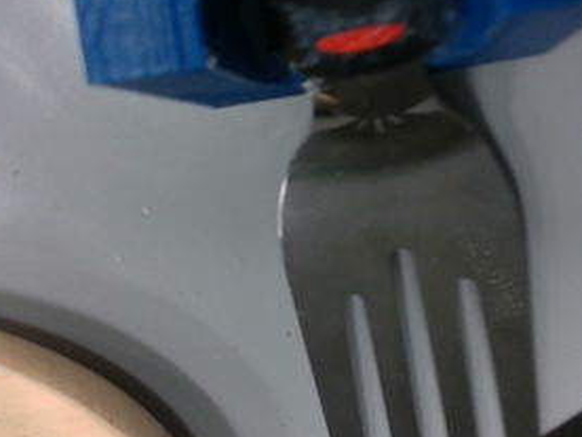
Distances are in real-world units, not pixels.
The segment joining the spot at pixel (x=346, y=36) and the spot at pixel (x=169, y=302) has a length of 0.075 m.
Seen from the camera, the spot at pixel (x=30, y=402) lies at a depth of 0.118 m.
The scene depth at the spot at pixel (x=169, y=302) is 0.128 m.
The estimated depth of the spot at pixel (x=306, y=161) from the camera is 0.108 m.
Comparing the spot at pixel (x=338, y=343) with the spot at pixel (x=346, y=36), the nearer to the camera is the spot at pixel (x=346, y=36).
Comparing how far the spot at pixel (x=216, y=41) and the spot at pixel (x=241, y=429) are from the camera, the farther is the spot at pixel (x=241, y=429).
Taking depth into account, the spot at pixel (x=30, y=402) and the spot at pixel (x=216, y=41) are 0.085 m apart.
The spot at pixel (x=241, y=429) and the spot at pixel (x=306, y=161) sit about 0.064 m from each other.
